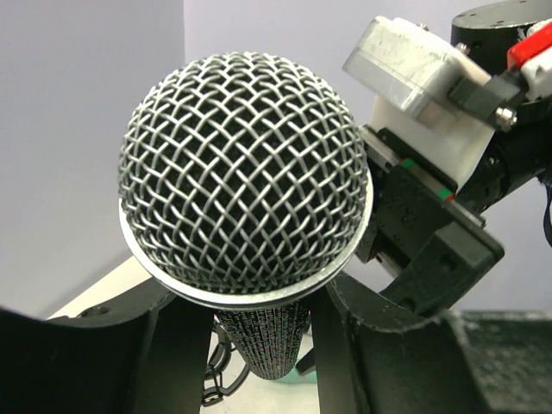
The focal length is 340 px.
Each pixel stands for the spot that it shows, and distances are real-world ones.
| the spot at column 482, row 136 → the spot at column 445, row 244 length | 2 in. |
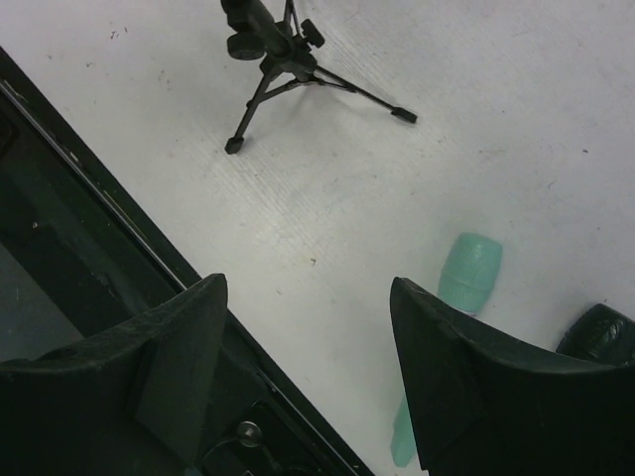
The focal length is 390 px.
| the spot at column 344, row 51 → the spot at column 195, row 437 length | 13 in. |
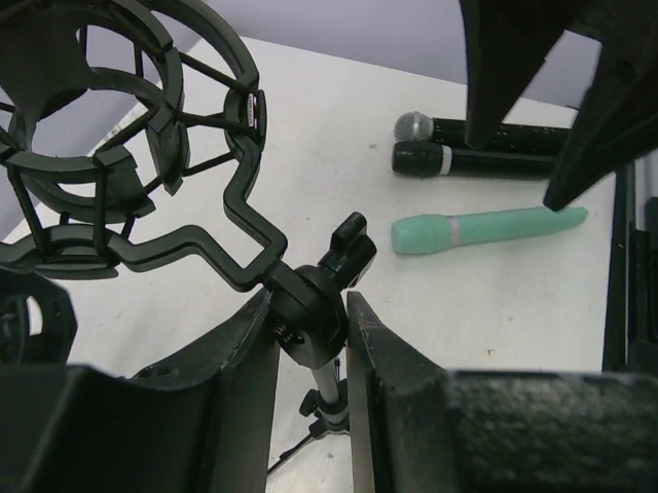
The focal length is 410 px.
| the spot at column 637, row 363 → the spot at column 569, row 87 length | 17 in. |
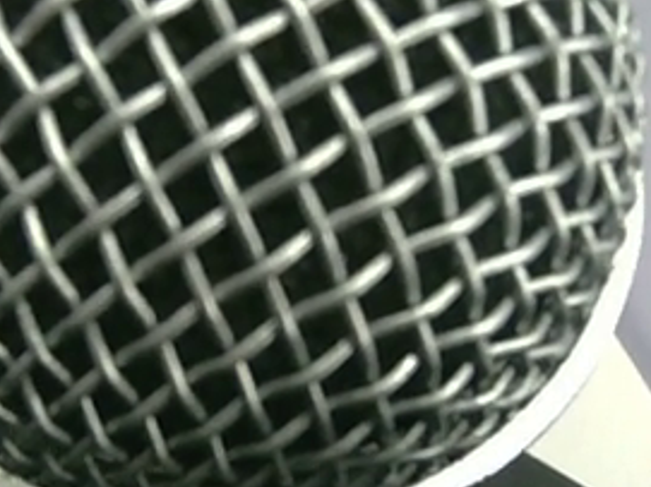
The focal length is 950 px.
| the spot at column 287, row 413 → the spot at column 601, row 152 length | 1 in. |
